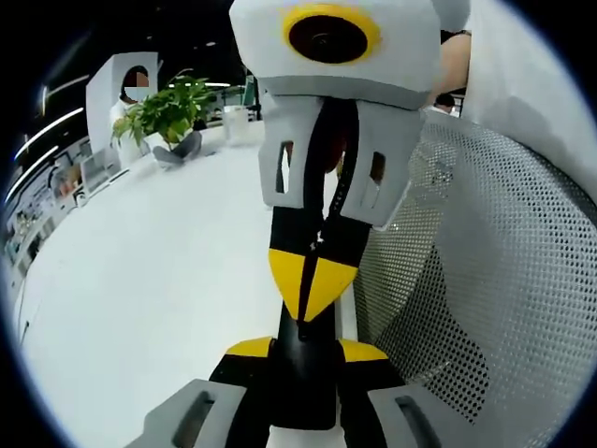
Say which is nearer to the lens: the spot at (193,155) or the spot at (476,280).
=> spot at (476,280)
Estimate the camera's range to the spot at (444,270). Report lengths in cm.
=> 13.5
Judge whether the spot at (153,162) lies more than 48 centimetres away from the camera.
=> yes
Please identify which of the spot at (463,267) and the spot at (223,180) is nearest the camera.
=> spot at (463,267)
